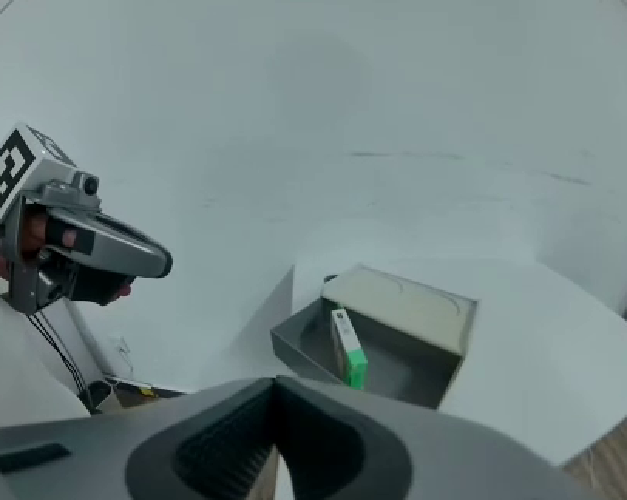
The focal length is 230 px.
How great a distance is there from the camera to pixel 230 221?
2.079 feet

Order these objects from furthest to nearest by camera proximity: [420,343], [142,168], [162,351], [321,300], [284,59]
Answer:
[162,351]
[142,168]
[284,59]
[321,300]
[420,343]

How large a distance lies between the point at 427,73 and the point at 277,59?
389 millimetres

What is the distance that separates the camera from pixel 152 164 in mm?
559

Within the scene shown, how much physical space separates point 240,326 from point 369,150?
683mm

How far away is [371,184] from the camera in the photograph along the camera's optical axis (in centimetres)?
62.2

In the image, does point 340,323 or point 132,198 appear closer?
point 340,323

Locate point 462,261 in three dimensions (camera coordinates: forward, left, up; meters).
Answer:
(0.693, -0.471, -0.031)

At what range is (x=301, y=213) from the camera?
0.64m

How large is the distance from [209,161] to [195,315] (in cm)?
52.5

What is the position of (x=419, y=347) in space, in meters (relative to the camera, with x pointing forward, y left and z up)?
(0.302, -0.150, -0.133)

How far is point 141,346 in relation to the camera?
78.6 centimetres

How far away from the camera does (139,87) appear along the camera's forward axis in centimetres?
47.9

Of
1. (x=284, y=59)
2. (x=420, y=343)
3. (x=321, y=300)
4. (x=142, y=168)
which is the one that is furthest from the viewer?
(x=142, y=168)

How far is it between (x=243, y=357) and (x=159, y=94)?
3.023ft

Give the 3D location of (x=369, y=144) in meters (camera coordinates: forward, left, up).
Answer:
(0.586, -0.150, 0.274)

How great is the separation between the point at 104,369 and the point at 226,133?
1311mm

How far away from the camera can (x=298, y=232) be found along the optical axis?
0.66 metres

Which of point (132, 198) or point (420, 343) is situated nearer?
point (420, 343)

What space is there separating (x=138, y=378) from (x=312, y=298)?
1068 mm

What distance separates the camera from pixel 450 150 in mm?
598

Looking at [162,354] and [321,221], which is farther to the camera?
[162,354]

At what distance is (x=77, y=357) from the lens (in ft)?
2.29
